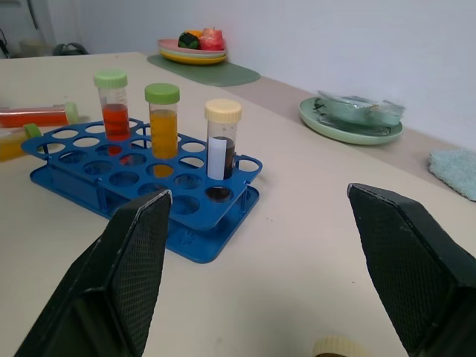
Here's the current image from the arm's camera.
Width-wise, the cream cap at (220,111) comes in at 0.034 metres.
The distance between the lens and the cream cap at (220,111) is 0.263 metres.
